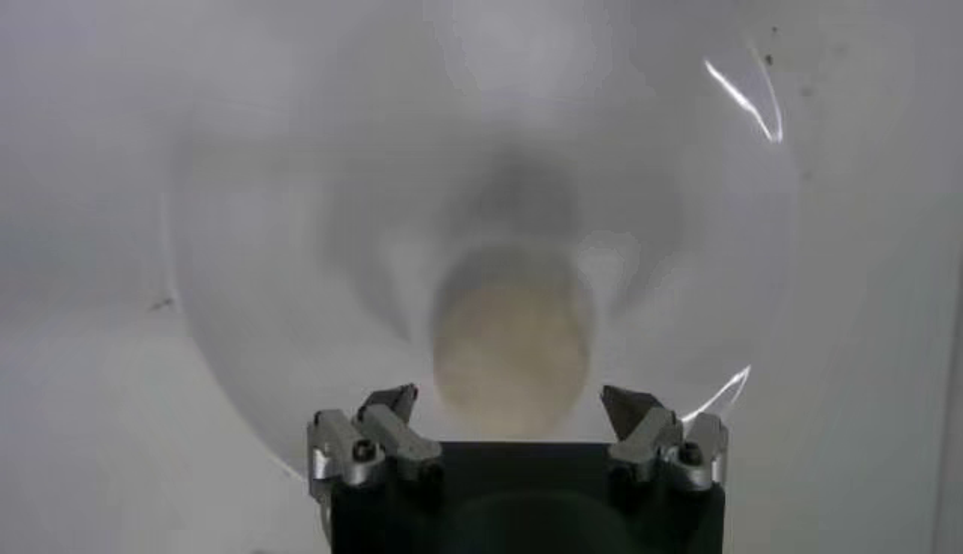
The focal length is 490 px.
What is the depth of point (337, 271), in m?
0.243
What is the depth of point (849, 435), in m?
0.306
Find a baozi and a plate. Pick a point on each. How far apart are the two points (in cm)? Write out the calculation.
Baozi: at (512, 345), depth ≈ 26.1 cm
Plate: at (303, 243), depth ≈ 24.0 cm
Offset across the image ≈ 11.6 cm
Depth offset = 26.1 - 24.0 = 2.1 cm
Straight-line distance = sqrt(offset across the image^2 + depth offset^2) = sqrt(11.6^2 + 2.1^2) = 11.8 cm
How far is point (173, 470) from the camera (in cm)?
24.6
